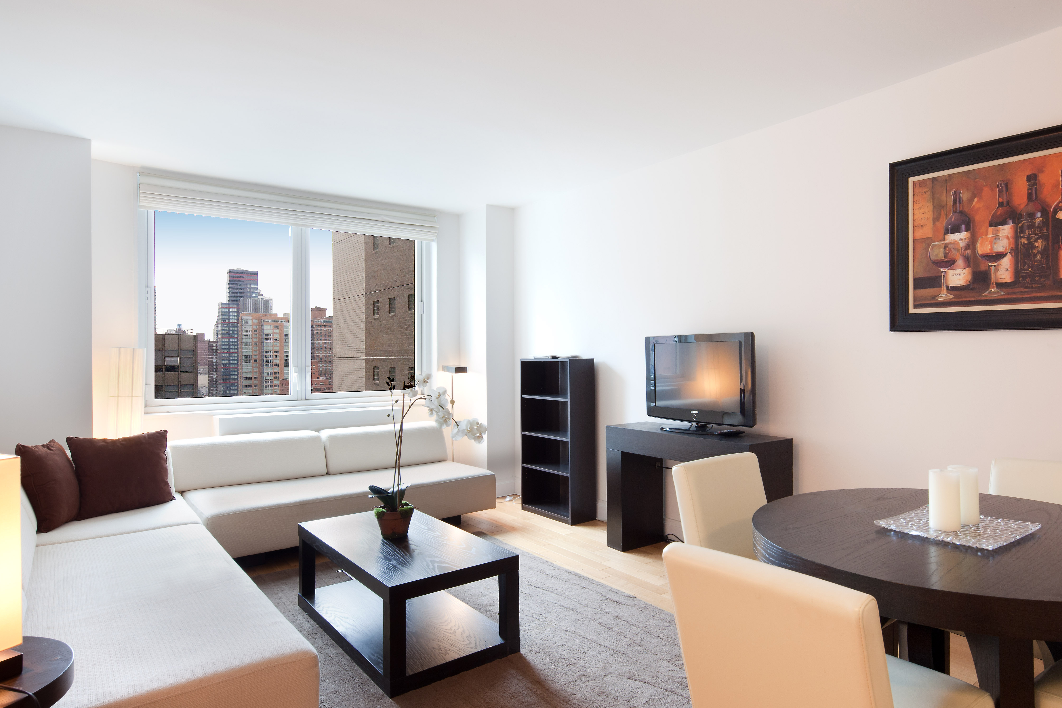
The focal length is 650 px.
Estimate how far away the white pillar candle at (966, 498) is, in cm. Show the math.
Endpoints: (961, 465), (976, 524)
Actual size ≈ 16.3 cm
Size in the image = √((976 − 961)² + (524 − 465)²) = 61 px
Depth = focal length × actual size ÷ size in the image = 650 × 16.3 ÷ 61 = 173.7 cm
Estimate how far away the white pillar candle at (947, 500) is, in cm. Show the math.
Endpoints: (946, 470), (945, 531)
Actual size ≈ 15.6 cm
Size in the image = √((946 − 945)² + (531 − 470)²) = 61 px
Depth = focal length × actual size ÷ size in the image = 650 × 15.6 ÷ 61 = 166.2 cm
